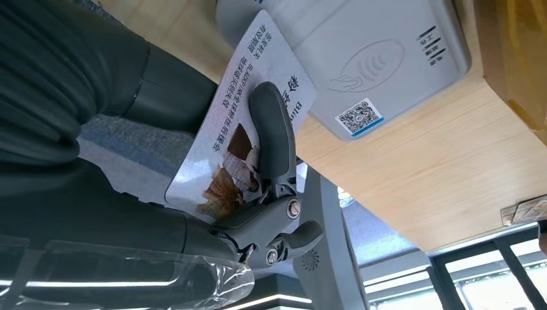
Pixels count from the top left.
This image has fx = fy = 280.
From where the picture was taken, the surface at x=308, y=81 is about 14 centimetres away.
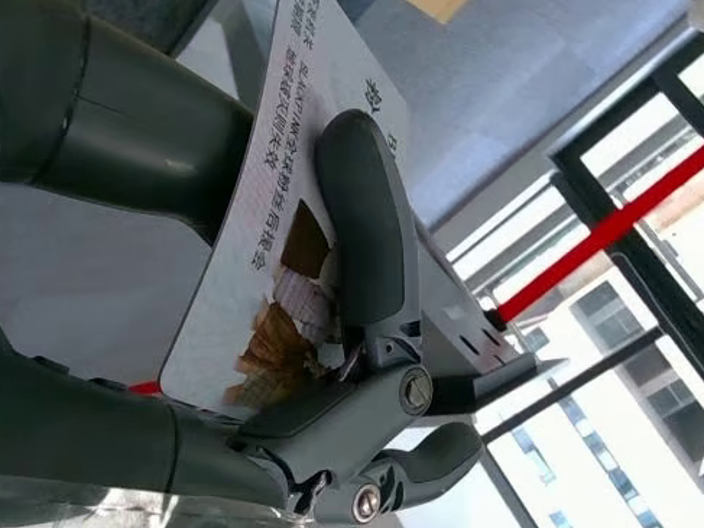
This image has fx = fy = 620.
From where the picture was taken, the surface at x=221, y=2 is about 136 centimetres away.
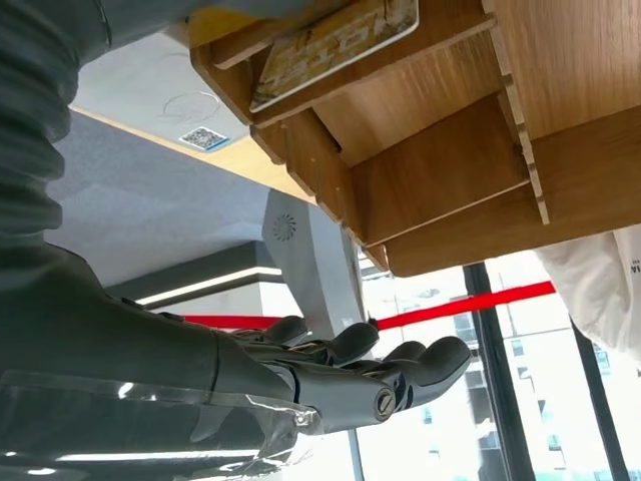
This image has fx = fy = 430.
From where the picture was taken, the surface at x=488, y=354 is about 296 centimetres away.
